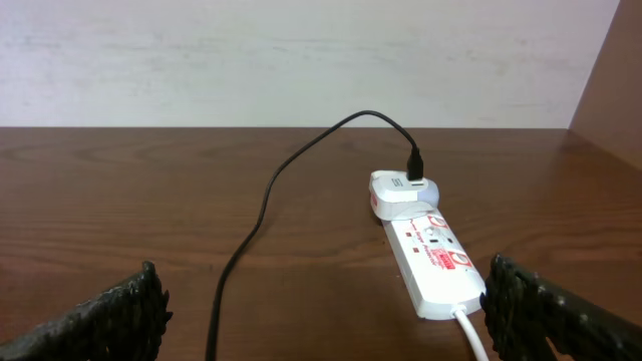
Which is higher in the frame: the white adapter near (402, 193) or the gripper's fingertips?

the white adapter near (402, 193)

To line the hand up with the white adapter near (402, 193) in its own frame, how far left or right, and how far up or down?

8.5 cm right and 8.1 cm down

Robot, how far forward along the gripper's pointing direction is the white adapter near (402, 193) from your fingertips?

22.7 cm

